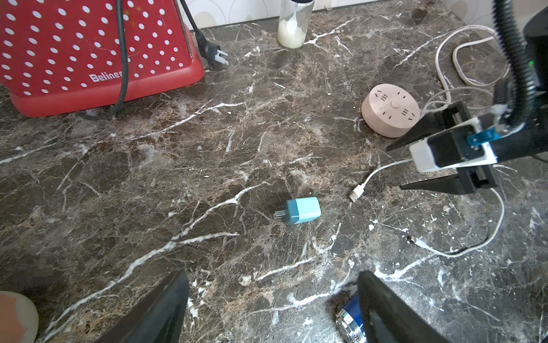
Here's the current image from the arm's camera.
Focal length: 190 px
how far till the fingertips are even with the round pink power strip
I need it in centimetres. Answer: 30 cm
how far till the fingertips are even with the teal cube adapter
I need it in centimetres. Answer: 14 cm
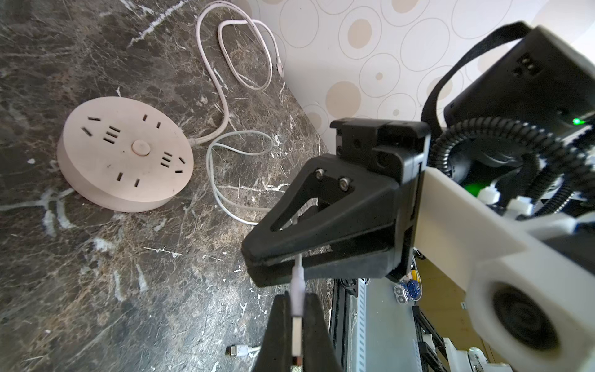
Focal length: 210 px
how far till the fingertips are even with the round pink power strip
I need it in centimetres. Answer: 12 cm
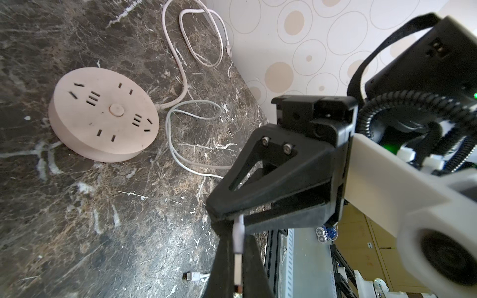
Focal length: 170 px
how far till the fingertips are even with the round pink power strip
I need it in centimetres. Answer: 12 cm
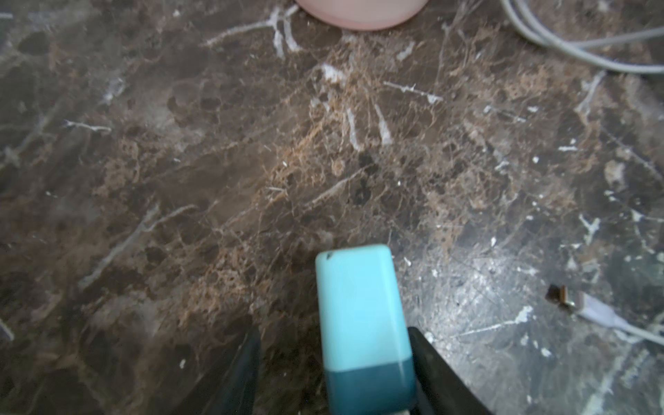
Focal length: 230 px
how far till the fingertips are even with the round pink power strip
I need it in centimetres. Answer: 10 cm
